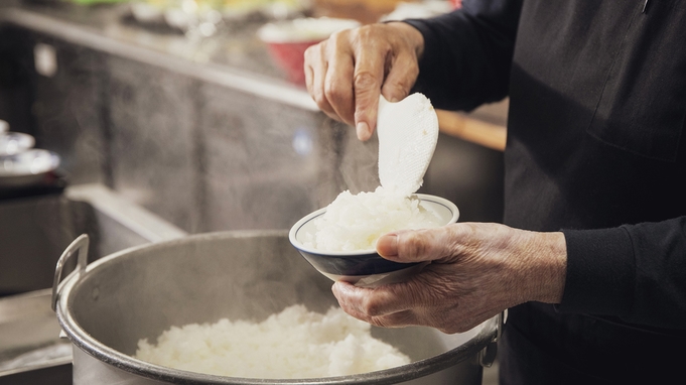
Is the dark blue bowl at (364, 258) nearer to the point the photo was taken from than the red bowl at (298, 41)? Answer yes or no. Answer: yes
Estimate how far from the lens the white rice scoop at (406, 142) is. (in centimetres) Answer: 80.4 cm
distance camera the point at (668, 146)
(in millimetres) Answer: 822 mm
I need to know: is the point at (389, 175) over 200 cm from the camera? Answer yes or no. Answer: no
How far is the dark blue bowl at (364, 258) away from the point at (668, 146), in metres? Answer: 0.273 m
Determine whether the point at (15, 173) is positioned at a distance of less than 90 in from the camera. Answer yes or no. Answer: yes
